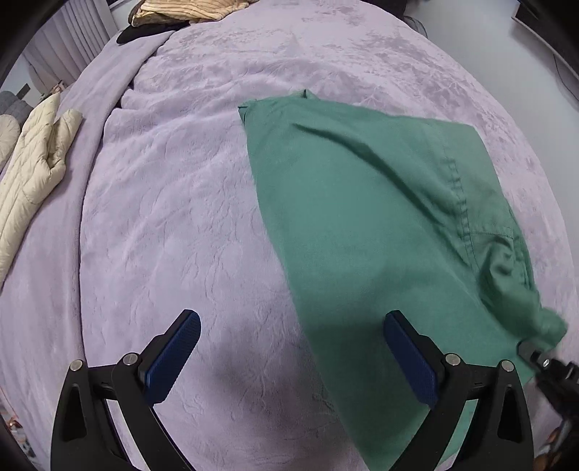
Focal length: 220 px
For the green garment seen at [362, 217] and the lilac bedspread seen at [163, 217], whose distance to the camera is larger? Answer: lilac bedspread
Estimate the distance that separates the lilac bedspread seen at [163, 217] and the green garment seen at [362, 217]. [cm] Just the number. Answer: 18.2
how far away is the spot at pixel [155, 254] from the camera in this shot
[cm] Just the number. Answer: 18.5
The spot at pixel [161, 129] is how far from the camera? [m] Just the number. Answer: 0.234
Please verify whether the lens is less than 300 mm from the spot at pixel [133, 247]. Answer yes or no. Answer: Yes
